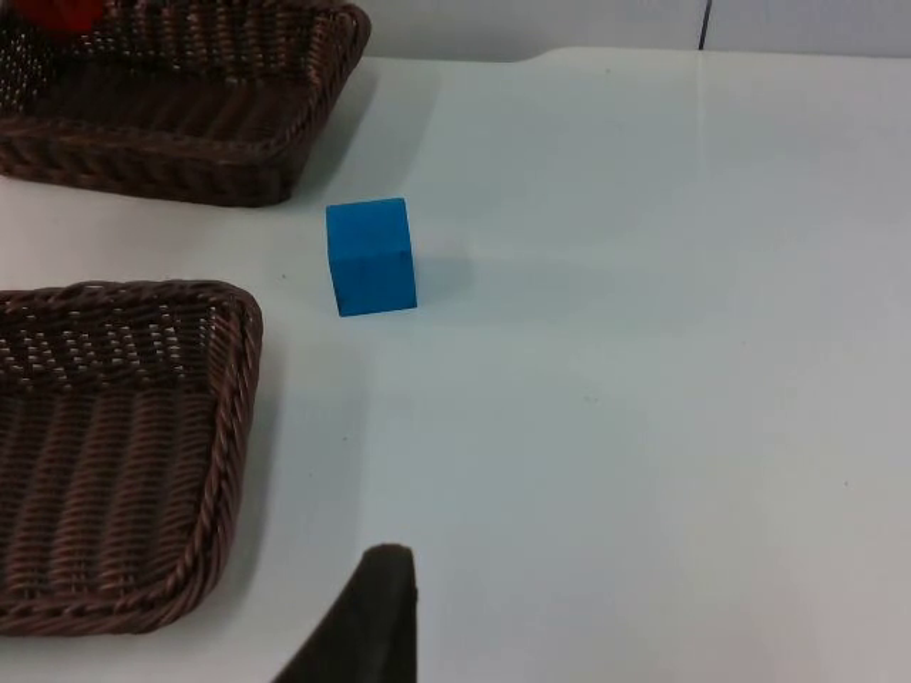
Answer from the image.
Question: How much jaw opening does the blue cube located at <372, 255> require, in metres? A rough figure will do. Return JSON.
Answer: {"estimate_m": 0.05}

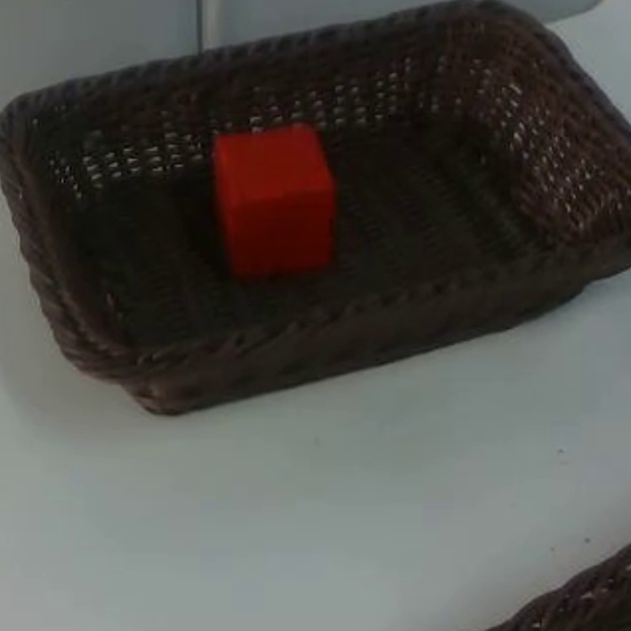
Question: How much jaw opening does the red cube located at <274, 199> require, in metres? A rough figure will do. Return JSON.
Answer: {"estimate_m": 0.06}

